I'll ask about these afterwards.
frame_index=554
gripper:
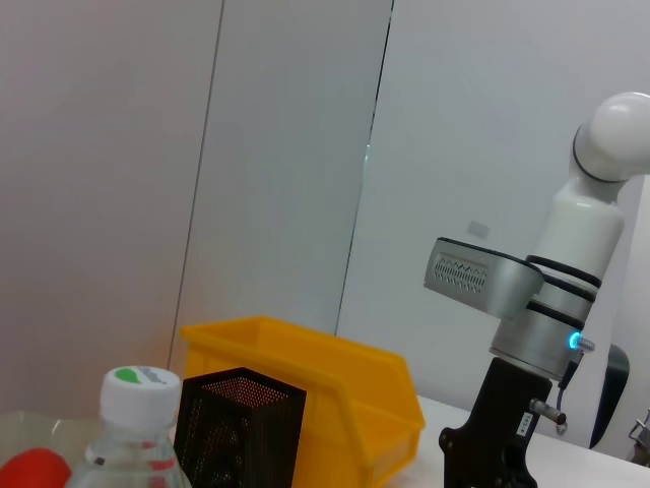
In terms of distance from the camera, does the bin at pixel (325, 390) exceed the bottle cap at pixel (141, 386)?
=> Yes
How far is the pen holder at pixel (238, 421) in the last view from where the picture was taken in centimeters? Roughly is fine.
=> 45
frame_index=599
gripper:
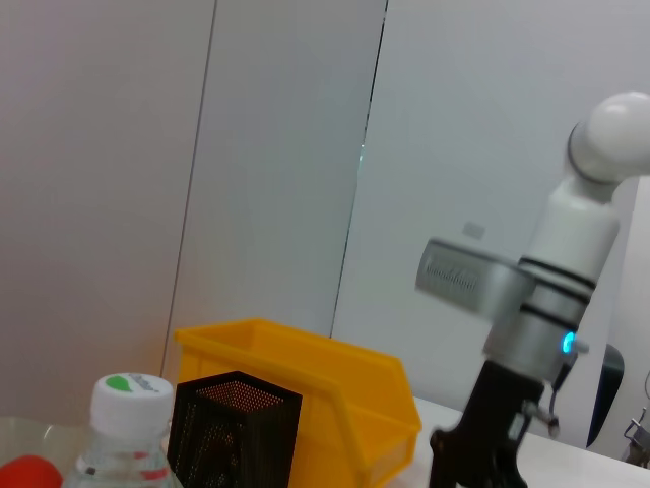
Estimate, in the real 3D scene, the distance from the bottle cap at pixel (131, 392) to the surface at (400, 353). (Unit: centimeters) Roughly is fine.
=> 75
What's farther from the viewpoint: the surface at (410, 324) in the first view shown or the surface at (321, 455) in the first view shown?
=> surface at (410, 324) in the first view shown
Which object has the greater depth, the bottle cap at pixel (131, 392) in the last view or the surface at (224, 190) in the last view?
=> surface at (224, 190) in the last view
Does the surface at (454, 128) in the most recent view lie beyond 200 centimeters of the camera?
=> No
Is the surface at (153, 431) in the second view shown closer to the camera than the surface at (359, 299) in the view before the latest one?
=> Yes
